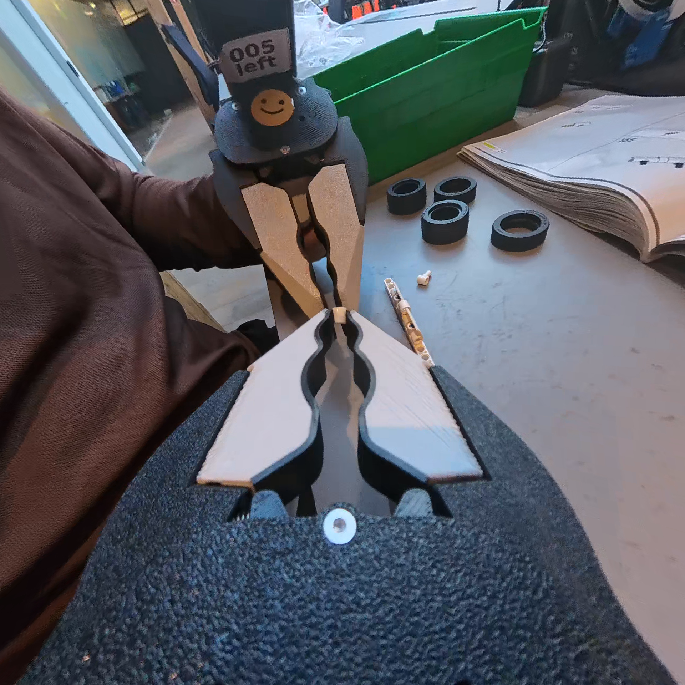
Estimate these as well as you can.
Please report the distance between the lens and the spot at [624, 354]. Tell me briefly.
Its depth is about 6.8 inches.
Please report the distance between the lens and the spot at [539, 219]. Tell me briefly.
Its depth is about 9.7 inches.
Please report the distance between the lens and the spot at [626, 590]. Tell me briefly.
Its depth is about 4.6 inches.
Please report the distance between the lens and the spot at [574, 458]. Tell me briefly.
Its depth is about 5.8 inches.
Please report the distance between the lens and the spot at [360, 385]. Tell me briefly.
Its depth is about 4.5 inches.
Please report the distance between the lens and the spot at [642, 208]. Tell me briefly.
Its depth is about 7.8 inches.
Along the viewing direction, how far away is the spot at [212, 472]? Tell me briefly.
Depth: 2.5 inches.
